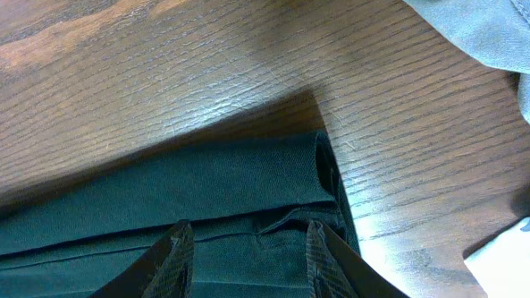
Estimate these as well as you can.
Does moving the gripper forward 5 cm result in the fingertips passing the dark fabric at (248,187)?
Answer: Nope.
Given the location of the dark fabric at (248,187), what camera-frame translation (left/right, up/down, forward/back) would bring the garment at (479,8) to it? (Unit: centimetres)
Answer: Left: 9 cm; down: 8 cm; forward: 5 cm.
